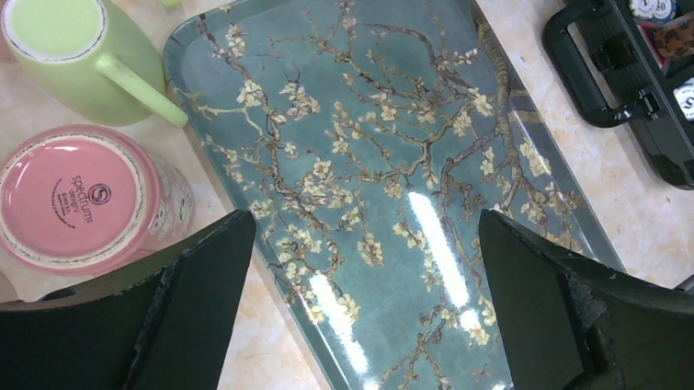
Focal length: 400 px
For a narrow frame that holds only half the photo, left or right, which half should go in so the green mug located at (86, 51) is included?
left

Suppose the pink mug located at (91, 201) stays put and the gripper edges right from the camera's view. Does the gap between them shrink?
no

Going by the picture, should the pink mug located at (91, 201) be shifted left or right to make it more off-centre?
left

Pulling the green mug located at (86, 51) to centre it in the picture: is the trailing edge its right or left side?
left

